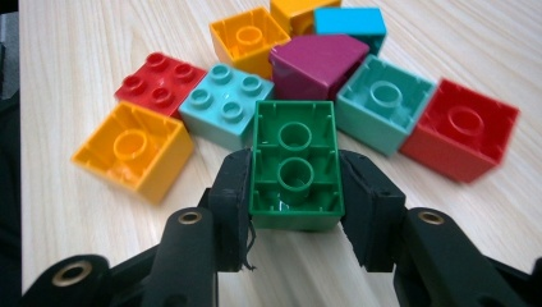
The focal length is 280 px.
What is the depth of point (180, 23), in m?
0.177
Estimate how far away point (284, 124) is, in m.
0.100
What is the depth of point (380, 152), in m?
0.128
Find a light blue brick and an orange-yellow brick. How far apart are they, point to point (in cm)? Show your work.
Light blue brick: at (217, 109), depth ≈ 11.9 cm
Orange-yellow brick: at (134, 152), depth ≈ 11.7 cm
Difference in the image plane ≈ 3.9 cm
Depth difference = 11.9 - 11.7 = 0.2 cm
Total distance = √(difference in the image plane² + depth difference²) = √(3.9² + 0.2²) = 3.9 cm
